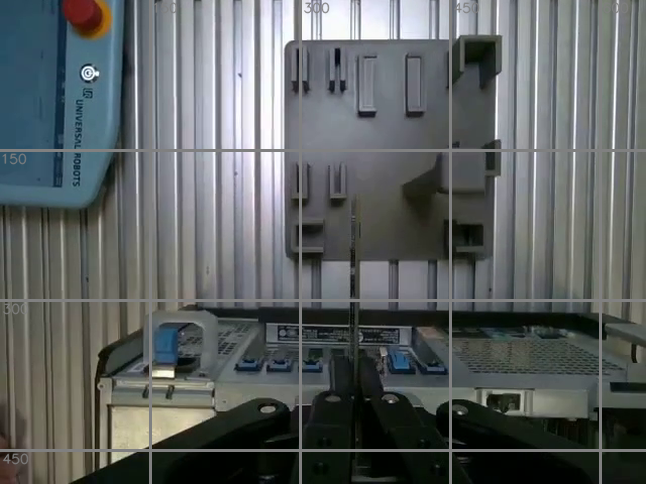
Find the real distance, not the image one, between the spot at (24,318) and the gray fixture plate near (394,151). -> about 41.3 cm
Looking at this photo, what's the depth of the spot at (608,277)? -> about 40.3 cm
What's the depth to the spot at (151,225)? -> about 40.1 cm
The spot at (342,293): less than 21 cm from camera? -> no
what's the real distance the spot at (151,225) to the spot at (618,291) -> about 48.1 cm
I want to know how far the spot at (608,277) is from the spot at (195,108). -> about 45.6 cm
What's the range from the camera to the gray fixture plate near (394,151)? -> about 39.1 cm
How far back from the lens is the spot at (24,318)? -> about 40.4 cm
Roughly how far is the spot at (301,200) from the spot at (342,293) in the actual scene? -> about 10.4 cm
